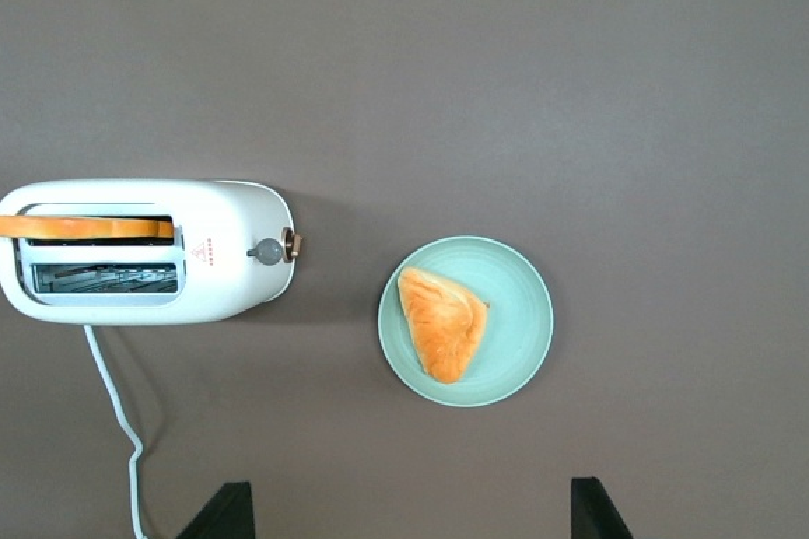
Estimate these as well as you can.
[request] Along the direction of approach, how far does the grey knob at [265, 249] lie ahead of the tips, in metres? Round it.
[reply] 0.34
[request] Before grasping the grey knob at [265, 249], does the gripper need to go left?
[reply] yes
